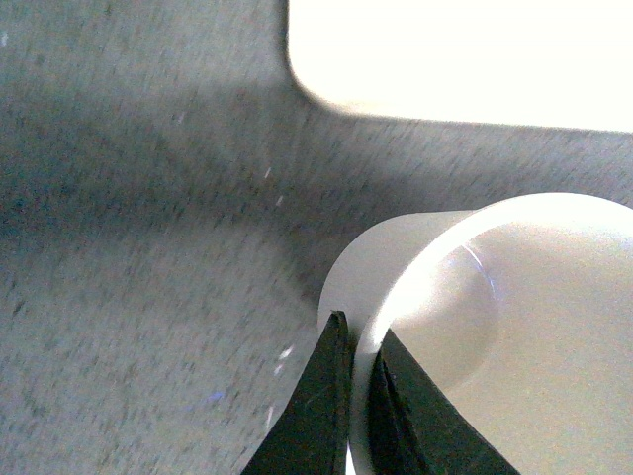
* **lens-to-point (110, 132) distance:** 0.188 m
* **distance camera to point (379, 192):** 0.206 m
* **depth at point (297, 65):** 0.205 m
